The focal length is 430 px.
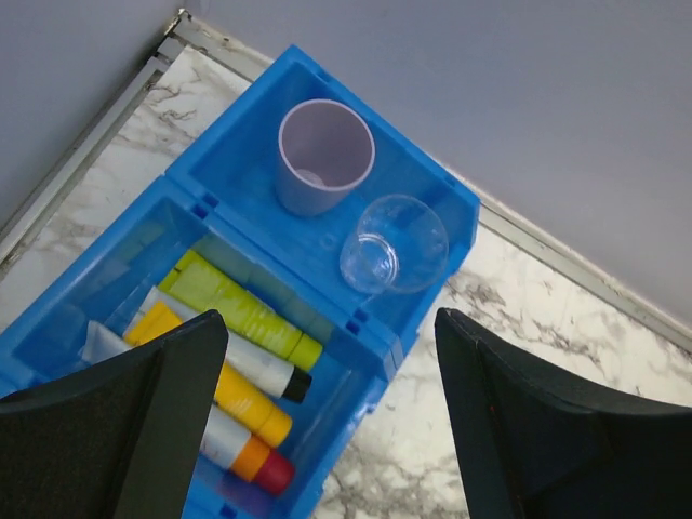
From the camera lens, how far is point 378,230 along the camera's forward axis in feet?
1.459

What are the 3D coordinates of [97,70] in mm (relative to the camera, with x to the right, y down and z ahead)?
(-224, -173, 372)

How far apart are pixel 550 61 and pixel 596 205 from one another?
186 millimetres

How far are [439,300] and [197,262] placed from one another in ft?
0.816

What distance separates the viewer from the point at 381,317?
418 millimetres

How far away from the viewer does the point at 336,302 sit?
0.307m

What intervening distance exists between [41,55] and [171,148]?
0.394 ft

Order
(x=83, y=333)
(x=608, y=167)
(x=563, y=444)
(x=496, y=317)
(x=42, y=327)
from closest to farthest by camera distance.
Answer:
(x=563, y=444) → (x=42, y=327) → (x=83, y=333) → (x=608, y=167) → (x=496, y=317)

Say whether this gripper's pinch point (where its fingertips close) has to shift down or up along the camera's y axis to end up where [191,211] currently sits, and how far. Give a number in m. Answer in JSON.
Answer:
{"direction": "up", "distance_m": 0.056}

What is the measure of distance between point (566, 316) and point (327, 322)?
33.2 cm

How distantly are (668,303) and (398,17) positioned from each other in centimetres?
49.0

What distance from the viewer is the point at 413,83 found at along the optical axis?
16.11 inches

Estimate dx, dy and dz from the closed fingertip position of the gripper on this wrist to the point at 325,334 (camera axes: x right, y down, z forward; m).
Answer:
(-0.012, 0.038, 0.195)

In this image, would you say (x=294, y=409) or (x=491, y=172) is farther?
(x=491, y=172)

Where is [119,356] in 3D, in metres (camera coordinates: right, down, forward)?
(-0.055, 0.022, 0.100)

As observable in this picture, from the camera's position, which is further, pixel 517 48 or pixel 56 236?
pixel 56 236

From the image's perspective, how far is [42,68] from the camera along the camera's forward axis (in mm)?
312

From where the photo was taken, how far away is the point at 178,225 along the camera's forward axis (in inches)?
12.95

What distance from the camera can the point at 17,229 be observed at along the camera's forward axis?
368 mm

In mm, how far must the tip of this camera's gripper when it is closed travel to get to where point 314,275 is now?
158

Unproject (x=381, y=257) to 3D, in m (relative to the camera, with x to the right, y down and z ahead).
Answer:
(0.032, -0.008, 0.440)

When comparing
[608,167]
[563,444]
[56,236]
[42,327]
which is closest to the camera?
[563,444]

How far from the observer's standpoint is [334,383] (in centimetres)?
39.8

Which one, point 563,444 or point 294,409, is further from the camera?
point 294,409

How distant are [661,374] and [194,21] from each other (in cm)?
69.0

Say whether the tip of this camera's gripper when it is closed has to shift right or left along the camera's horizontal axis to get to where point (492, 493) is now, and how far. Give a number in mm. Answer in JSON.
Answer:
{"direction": "right", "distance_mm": 39}

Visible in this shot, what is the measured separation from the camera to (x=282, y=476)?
340mm
